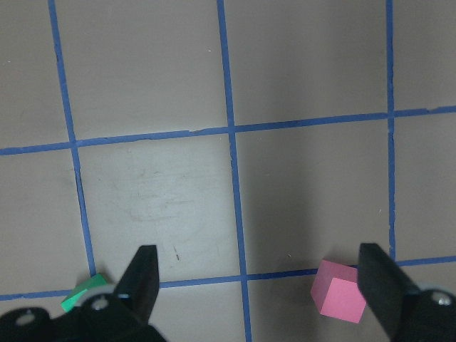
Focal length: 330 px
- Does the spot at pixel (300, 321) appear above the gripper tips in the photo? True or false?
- false
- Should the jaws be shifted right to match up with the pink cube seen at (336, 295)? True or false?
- true
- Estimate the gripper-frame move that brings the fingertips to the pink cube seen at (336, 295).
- 13.1 cm right, 20.8 cm down, 29.2 cm forward
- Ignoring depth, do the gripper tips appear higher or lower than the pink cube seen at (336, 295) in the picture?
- higher
